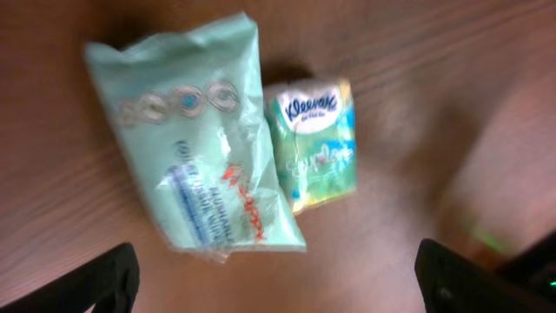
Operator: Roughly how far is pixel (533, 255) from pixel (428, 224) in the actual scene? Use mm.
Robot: 232mm
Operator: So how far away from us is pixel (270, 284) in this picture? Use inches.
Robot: 8.9in
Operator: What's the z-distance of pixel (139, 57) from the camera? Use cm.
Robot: 10.9cm
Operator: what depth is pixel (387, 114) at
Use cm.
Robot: 20.5cm
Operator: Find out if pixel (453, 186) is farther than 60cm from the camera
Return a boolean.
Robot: false
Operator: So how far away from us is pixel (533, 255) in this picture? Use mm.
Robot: 374mm
